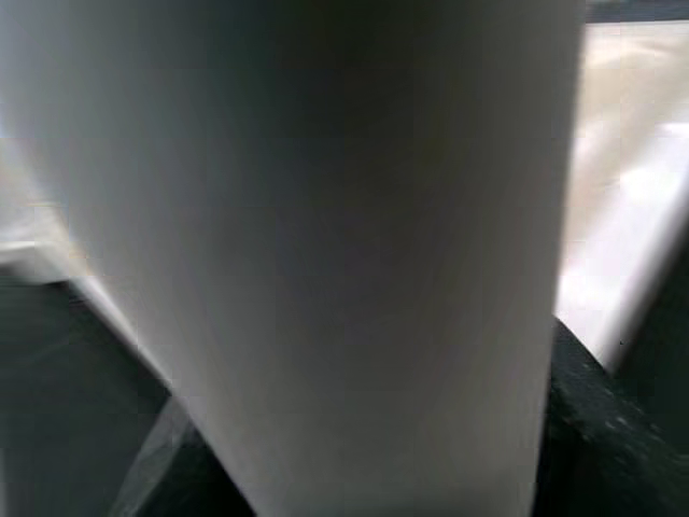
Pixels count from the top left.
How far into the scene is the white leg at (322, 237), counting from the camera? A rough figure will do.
5 centimetres.
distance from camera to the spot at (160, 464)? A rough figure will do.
6 centimetres.
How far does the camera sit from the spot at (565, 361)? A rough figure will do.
6 centimetres.
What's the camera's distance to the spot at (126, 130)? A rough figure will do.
5 centimetres.
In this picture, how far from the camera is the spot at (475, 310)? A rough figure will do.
5 centimetres.
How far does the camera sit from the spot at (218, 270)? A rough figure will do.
5 centimetres.
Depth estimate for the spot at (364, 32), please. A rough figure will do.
4 centimetres.
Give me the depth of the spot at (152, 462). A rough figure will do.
6 centimetres.
